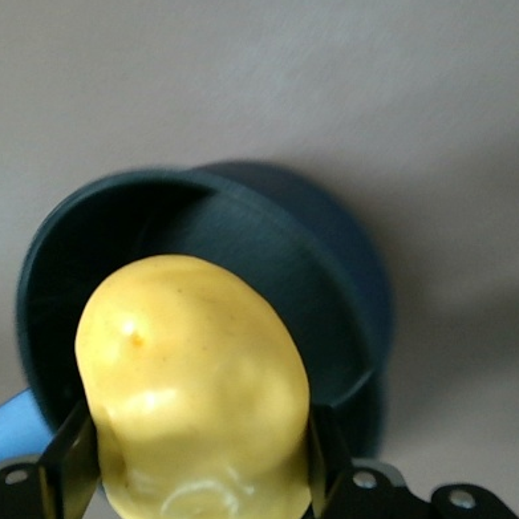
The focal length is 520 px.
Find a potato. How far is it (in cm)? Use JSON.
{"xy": [191, 414], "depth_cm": 12.7}
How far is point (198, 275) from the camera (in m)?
0.141
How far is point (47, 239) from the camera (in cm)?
24.8
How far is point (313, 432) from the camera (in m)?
0.136
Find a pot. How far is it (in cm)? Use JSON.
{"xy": [252, 260], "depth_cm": 27.9}
